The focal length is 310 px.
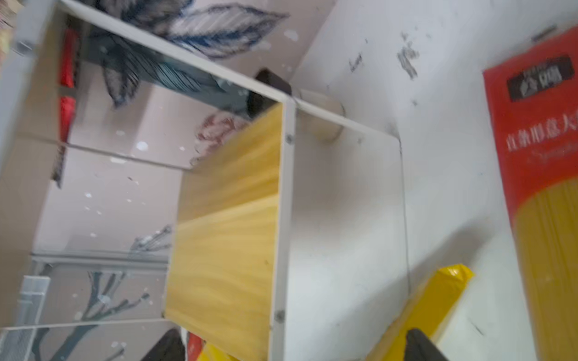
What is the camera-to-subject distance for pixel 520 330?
233 millimetres

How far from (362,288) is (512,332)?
6.01 inches

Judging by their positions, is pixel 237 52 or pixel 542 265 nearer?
pixel 542 265

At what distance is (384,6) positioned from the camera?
1.353 ft

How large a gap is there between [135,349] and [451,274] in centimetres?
84.9

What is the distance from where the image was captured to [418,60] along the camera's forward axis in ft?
1.156

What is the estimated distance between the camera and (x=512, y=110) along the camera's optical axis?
23.7cm

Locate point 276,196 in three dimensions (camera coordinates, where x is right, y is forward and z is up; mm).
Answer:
(-9, 246, -11)

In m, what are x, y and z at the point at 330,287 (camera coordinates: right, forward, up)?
(0.055, 0.409, -0.131)

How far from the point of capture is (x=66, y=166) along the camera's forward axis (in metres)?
0.678

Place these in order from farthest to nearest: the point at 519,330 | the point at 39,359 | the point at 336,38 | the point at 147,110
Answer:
the point at 39,359, the point at 147,110, the point at 336,38, the point at 519,330

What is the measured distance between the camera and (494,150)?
26.8cm

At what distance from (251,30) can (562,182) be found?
51.0cm

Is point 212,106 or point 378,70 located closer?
point 378,70

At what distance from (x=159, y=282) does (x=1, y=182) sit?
891 mm

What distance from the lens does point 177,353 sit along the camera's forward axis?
0.295 feet

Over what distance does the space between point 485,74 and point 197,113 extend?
0.543 metres

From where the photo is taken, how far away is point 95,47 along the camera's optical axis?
1.731 feet

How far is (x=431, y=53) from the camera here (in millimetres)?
339

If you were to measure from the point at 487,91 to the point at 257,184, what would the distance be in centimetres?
21.4

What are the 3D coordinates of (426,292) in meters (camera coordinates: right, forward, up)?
(0.108, 0.244, -0.082)

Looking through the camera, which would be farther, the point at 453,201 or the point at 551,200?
the point at 453,201

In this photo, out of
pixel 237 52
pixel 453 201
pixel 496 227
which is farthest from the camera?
pixel 237 52
